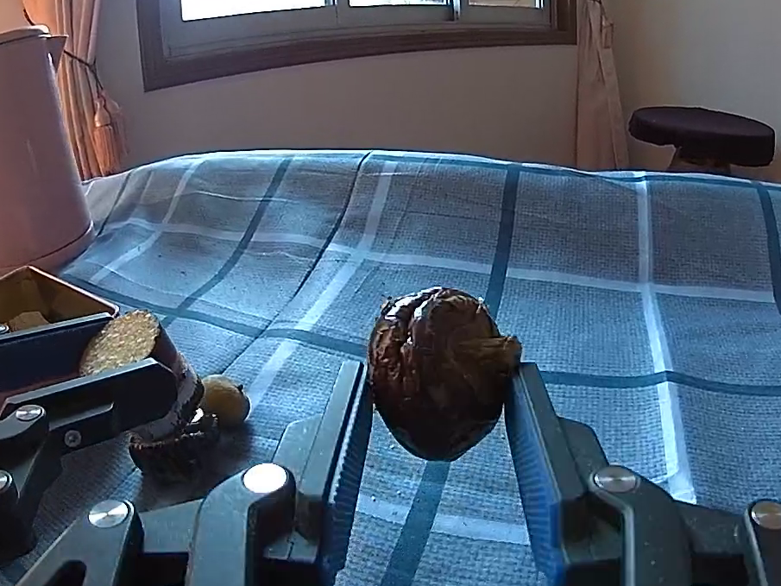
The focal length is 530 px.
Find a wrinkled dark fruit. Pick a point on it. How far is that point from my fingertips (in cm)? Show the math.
Where the fingertips would meet: pixel (438, 386), depth ~ 12.9 cm
Wrinkled dark fruit: pixel (439, 368), depth ~ 10.7 cm
Ahead = object depth - fingertip depth = 10.7 - 12.9 = -2.2 cm
Right of the fingertips ~ 0.0 cm
Down from the fingertips ~ -1.0 cm
Total distance = sqrt(ahead**2 + right**2 + down**2) = sqrt((-2.2)**2 + 0.0**2 + (-1.0)**2) = 2.4 cm
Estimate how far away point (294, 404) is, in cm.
24.9
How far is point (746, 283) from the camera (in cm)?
33.0
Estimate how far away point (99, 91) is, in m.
0.918
